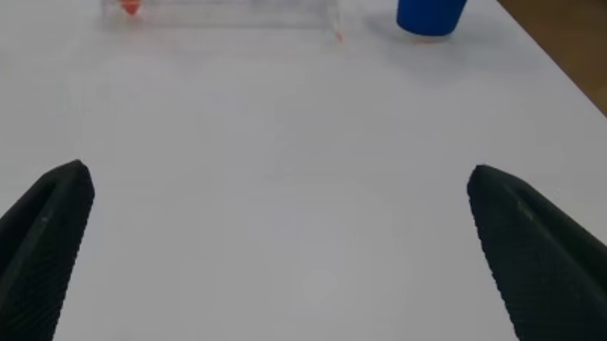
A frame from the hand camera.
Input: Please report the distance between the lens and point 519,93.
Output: approx. 45.3 centimetres
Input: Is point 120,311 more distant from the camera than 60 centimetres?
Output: no
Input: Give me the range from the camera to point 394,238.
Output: approx. 31.0 centimetres
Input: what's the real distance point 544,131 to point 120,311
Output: approx. 34.7 centimetres
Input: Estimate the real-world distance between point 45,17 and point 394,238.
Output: approx. 43.6 centimetres
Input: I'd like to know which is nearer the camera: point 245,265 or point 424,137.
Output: point 245,265
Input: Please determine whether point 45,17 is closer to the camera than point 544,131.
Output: no
